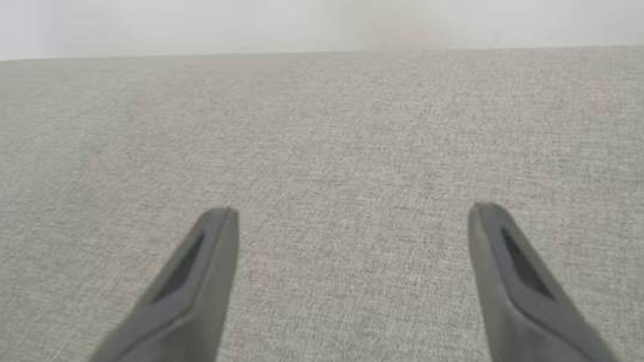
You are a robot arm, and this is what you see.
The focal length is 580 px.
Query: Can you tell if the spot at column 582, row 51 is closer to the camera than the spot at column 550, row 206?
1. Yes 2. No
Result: 2. No
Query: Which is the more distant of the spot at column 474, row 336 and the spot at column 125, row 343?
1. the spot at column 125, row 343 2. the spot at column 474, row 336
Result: 2. the spot at column 474, row 336
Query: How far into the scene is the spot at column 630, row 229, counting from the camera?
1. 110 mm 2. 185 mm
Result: 2. 185 mm
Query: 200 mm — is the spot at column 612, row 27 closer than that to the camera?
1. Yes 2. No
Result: 2. No
